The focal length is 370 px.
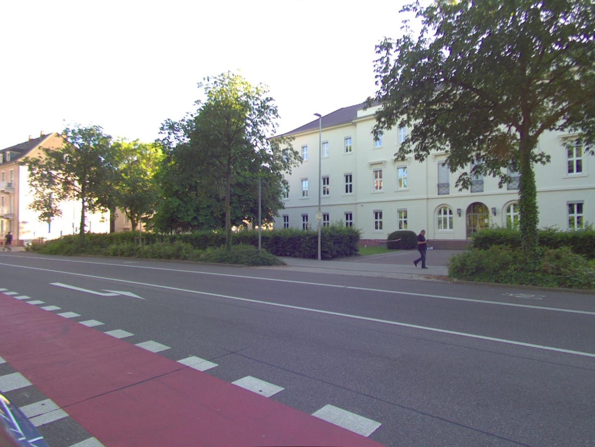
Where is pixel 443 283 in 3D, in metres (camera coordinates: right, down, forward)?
(4.64, 1.85, 11.78)

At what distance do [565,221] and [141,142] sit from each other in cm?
4412

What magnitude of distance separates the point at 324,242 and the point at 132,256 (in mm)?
13575

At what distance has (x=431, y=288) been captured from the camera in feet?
34.3

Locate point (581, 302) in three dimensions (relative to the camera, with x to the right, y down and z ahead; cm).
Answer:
(618, 167, 802)

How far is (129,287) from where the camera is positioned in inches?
411

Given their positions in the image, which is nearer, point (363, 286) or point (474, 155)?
point (363, 286)

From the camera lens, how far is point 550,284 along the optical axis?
10.2 meters

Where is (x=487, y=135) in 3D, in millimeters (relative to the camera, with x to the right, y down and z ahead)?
(5579, -2498, 10851)

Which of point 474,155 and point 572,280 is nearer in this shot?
point 572,280

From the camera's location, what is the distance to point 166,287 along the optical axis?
412 inches

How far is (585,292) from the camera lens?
9.52m

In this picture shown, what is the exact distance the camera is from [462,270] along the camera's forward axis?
12217mm

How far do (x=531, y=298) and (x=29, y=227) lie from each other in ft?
197

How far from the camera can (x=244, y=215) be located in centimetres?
3309

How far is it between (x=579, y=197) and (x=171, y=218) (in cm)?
3239

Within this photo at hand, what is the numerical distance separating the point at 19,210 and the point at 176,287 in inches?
2084

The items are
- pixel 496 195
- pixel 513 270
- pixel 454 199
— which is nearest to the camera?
pixel 513 270

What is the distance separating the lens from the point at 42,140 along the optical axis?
5910 cm

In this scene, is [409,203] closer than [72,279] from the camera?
No

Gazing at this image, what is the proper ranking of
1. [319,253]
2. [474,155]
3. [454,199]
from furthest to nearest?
[454,199] > [319,253] > [474,155]

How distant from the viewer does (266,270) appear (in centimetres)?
1658

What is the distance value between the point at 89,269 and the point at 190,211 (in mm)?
16038
